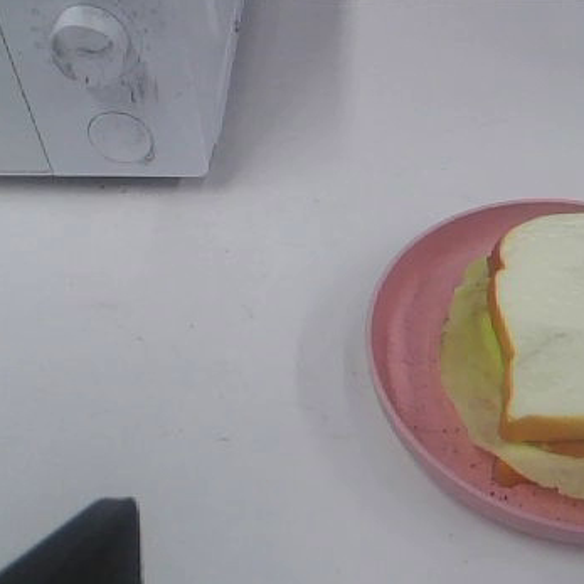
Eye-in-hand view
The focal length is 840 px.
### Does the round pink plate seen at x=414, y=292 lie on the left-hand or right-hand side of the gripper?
right

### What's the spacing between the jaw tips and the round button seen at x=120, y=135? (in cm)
42.3

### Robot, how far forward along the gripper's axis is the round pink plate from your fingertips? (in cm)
33.6

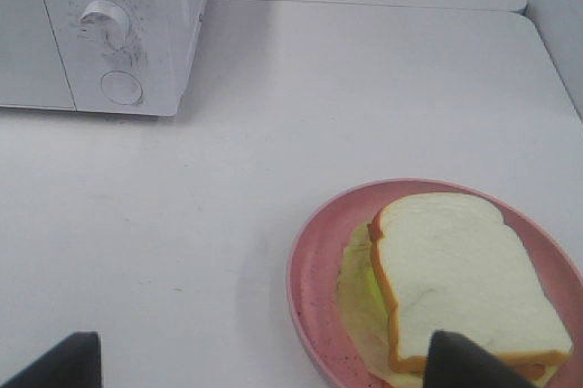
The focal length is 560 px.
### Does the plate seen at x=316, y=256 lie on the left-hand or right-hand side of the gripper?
right

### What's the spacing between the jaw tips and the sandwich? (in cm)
27.5

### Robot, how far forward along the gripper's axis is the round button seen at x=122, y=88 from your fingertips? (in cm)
40.6

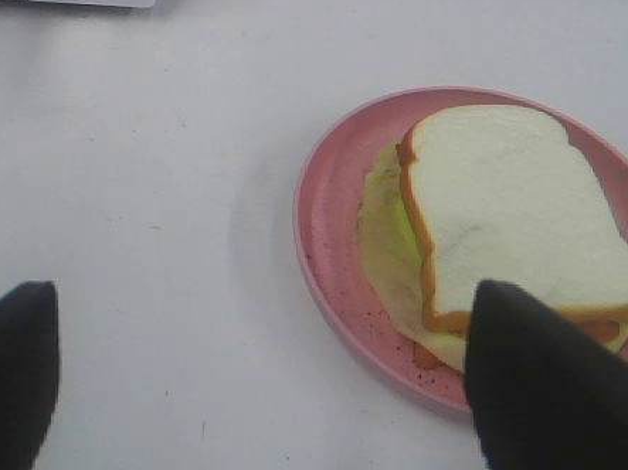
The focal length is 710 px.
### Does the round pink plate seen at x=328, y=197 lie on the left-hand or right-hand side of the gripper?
right

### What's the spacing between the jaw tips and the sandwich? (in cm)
27.5

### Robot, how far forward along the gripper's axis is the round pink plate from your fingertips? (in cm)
28.1

